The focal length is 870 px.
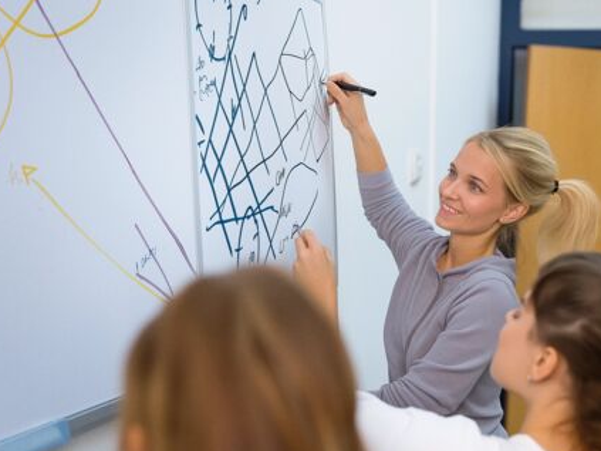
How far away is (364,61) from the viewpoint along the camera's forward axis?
2041mm

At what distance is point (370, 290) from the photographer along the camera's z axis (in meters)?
2.17

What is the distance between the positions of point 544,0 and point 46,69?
2582 mm

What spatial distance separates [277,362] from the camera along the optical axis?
0.65 meters

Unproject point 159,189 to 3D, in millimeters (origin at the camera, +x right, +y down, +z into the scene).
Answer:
(-198, -50, 1260)

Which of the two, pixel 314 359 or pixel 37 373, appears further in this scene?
pixel 37 373

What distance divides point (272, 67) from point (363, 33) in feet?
1.76

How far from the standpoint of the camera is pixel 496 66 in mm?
3293

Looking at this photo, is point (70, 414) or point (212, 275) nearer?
point (212, 275)

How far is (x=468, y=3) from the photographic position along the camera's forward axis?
9.19 ft

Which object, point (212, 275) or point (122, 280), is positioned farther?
point (122, 280)

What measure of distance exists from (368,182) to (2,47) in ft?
2.95

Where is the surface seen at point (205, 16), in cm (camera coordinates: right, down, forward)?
(-14, -32, 135)

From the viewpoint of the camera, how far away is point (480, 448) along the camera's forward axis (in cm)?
99

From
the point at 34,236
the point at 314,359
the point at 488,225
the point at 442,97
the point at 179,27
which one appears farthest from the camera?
the point at 442,97

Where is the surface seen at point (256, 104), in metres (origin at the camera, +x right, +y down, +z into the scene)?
(-0.07, -0.21, 1.51)

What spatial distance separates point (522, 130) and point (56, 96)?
0.89m

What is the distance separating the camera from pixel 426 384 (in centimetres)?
137

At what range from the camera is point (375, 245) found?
2201mm

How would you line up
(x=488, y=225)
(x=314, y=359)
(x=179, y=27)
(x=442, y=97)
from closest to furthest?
(x=314, y=359), (x=179, y=27), (x=488, y=225), (x=442, y=97)

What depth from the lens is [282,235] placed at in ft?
5.29

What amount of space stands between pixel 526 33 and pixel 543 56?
0.39m

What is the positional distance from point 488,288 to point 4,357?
752 millimetres
